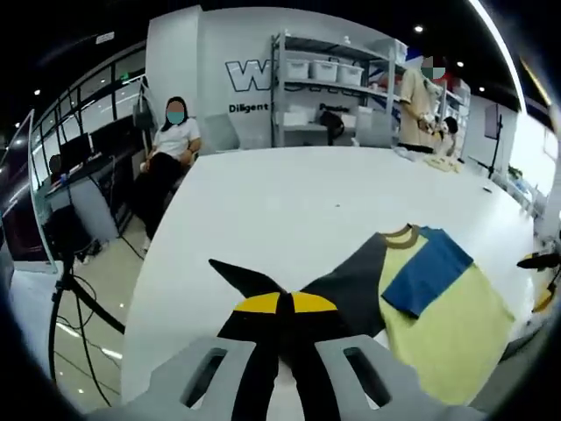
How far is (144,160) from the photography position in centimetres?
164.7

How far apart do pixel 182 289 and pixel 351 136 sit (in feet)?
7.709

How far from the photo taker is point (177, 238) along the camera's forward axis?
37.4cm

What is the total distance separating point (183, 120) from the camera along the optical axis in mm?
1360

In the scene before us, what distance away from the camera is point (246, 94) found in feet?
6.878

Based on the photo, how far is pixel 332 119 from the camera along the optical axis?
2024 mm

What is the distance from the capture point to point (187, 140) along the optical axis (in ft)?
4.616

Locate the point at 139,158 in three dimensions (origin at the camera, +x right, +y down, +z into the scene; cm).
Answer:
(-161.9, -57.9, 154.7)

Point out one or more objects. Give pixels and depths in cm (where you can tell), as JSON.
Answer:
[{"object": "seated person", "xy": [171, 154], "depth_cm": 132.5}, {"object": "table", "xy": [289, 202], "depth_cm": 50.3}, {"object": "garment", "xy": [451, 320]}, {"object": "dark grey sleeve", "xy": [346, 284], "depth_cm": 27.6}]

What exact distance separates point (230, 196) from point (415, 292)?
1.699ft

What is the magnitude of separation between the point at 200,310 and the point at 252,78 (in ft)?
8.557

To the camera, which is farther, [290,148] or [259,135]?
[259,135]

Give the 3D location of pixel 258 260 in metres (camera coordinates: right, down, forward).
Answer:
(-0.050, 0.093, 0.334)

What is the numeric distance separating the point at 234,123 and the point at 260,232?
7.568 feet

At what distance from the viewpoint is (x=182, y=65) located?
1.420 metres

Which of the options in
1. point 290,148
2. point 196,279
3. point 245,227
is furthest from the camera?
point 290,148

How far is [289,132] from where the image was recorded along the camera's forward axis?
2.241 metres

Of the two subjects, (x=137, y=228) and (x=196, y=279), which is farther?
(x=137, y=228)
